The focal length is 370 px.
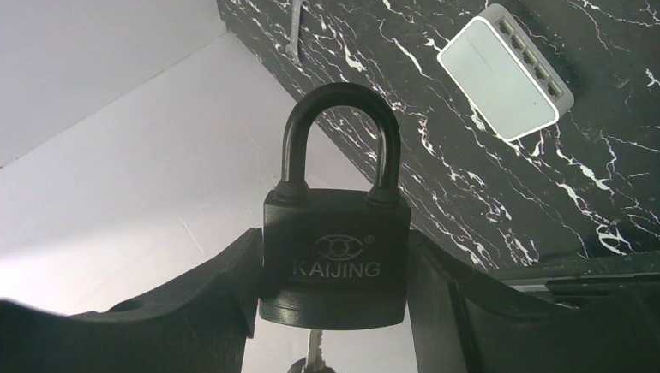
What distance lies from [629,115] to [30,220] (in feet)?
2.883

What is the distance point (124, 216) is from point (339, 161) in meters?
0.426

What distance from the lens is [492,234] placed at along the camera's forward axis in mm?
497

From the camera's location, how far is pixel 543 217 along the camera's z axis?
395mm

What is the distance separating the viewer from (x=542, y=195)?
375 millimetres

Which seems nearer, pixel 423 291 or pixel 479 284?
pixel 479 284

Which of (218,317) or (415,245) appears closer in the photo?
(218,317)

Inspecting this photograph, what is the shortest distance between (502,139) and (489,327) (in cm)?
35.0

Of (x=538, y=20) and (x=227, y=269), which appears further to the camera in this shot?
(x=538, y=20)

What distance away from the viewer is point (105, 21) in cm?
62.0

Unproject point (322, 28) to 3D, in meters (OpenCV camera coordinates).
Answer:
(-0.009, -0.212, 0.501)

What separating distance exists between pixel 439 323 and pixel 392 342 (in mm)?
675

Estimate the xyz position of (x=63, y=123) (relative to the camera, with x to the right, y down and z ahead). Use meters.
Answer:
(-0.511, -0.121, 0.725)

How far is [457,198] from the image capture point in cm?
51.1

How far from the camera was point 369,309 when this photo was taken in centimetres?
13.6

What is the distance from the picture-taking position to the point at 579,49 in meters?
0.254

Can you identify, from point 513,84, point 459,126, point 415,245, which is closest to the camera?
point 415,245

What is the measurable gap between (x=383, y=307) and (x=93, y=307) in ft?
2.340

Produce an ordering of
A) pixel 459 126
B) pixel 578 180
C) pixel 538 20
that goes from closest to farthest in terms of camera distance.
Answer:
1. pixel 538 20
2. pixel 578 180
3. pixel 459 126

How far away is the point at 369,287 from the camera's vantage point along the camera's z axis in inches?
5.28

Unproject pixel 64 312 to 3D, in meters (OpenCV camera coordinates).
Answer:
(-0.461, 0.220, 0.652)

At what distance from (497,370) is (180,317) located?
2.21 inches

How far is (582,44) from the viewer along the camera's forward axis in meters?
0.251
